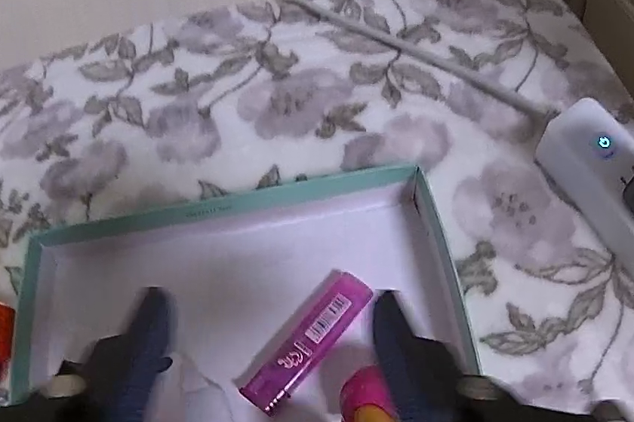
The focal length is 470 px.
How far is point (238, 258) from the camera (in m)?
0.25
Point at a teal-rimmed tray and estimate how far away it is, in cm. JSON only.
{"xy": [228, 207], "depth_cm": 25.2}
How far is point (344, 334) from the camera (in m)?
0.22
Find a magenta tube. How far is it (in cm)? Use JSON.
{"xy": [309, 343], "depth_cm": 21.1}
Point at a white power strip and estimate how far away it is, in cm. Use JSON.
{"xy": [605, 188], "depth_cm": 20.4}
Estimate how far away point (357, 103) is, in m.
0.30
